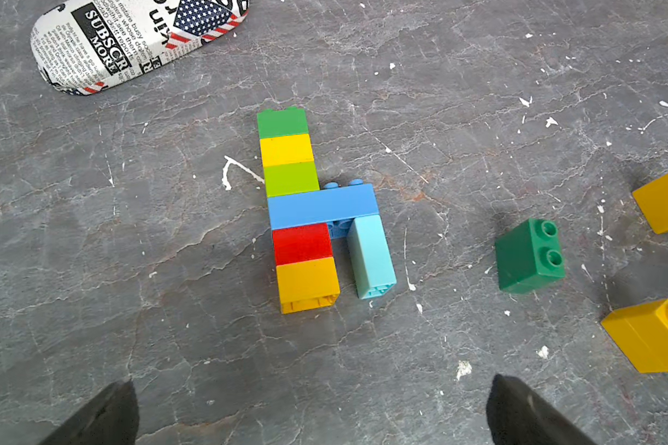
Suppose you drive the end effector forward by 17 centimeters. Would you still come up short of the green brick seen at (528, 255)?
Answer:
No
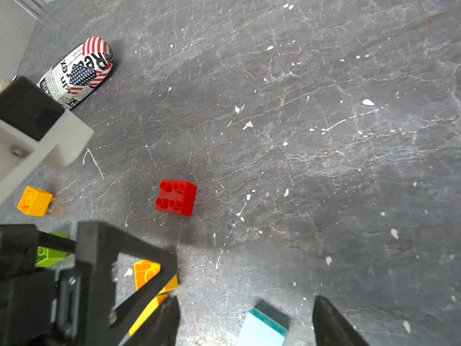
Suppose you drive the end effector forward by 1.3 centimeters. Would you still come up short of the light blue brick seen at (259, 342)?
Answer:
Yes
